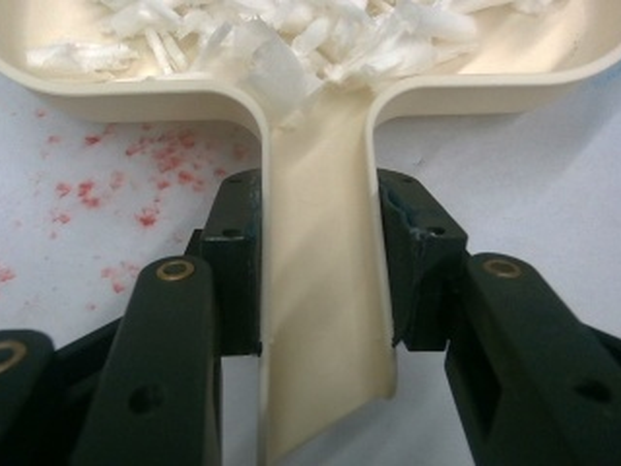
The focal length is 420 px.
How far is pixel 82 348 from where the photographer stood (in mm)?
59

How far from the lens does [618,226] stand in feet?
0.419

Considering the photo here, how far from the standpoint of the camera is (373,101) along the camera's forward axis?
0.309 feet

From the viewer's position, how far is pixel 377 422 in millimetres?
118

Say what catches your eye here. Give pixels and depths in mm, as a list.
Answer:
- table (565,195): 129 mm
- dustpan (325,292): 94 mm

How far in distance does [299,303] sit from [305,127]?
0.042 m

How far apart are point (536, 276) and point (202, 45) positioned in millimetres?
88

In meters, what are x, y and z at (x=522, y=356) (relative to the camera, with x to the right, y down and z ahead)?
(0.026, 0.015, 0.053)

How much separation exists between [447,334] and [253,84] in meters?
0.069

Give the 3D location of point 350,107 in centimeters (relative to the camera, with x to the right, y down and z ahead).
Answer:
(1.0, -3.1, 10.3)

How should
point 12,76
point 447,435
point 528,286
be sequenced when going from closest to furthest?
point 528,286, point 12,76, point 447,435

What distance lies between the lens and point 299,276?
9.5 cm

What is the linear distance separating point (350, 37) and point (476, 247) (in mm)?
69

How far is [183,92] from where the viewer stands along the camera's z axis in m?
0.091

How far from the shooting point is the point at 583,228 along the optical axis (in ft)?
0.418

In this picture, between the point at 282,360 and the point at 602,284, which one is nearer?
the point at 282,360

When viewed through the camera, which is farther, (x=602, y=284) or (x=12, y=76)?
(x=602, y=284)

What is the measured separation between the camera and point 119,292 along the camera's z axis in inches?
4.74
